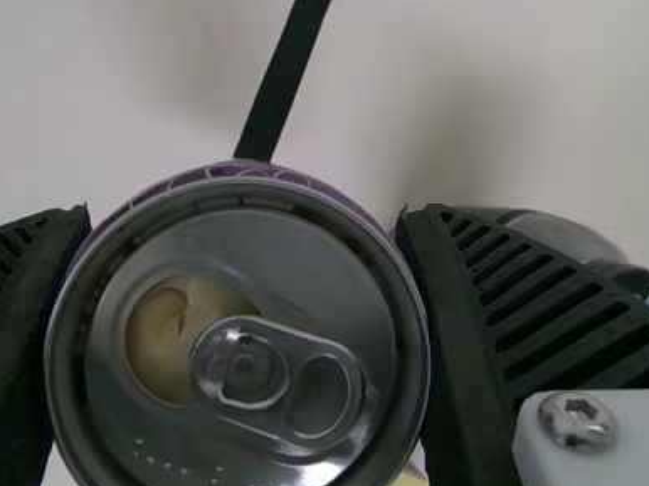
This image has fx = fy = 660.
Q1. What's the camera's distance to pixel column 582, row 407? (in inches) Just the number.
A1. 3

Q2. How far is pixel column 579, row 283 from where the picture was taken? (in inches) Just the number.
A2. 4

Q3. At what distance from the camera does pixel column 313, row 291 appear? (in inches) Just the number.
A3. 4

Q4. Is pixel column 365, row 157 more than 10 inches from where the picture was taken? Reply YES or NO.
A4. YES.

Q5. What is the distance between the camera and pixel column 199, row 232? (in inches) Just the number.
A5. 4

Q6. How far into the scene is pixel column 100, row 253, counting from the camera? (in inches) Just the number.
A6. 4

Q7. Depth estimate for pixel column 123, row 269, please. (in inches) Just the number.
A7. 4

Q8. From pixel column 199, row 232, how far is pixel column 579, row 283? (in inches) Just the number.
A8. 2

